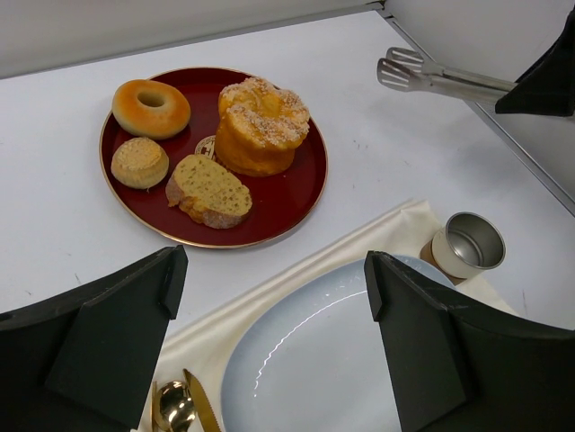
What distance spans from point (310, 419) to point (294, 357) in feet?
0.206

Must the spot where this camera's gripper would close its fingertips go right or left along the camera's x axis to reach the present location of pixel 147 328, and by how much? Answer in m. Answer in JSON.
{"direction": "left", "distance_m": 0.041}

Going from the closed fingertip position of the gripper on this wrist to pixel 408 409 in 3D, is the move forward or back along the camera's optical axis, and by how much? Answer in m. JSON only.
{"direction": "back", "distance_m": 0.045}

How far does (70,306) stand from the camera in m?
0.084

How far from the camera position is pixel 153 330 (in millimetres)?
123

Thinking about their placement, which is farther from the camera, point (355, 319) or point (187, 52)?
point (187, 52)

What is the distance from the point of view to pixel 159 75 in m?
0.497

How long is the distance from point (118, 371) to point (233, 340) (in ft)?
0.975

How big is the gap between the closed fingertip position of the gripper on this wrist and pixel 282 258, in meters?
0.300

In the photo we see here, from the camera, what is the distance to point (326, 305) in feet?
1.372

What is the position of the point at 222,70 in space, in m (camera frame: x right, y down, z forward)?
(-0.099, -0.226, 0.535)

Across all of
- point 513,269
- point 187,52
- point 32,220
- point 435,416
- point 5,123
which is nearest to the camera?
point 435,416

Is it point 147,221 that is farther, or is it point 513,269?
point 513,269

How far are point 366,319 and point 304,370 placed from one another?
99mm

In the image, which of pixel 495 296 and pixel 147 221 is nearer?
pixel 147 221

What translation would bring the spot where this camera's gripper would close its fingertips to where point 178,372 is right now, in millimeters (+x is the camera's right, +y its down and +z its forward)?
(-105, 138, 207)

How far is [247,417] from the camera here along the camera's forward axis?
0.344 metres

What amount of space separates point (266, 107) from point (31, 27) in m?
0.331

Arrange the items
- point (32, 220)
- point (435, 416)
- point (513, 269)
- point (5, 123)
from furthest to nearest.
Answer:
1. point (513, 269)
2. point (5, 123)
3. point (32, 220)
4. point (435, 416)

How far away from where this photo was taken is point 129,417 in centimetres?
10.7

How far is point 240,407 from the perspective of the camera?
0.344 metres

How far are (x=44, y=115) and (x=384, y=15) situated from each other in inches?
28.03

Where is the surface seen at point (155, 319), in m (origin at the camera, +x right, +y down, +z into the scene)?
(-0.047, 0.036, 0.126)

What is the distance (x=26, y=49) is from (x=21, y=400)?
58.1cm

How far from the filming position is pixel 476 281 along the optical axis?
0.487 meters

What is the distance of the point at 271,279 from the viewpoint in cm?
43.0

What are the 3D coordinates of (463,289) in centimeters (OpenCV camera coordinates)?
(23.9, 9.5, 47.8)
